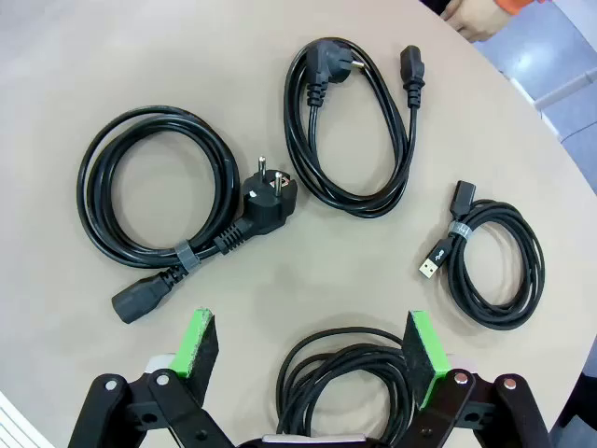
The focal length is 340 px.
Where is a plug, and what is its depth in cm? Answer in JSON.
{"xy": [270, 190], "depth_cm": 21.9}
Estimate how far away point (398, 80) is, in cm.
29.1
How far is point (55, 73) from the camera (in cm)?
23.5
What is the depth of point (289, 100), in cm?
25.7
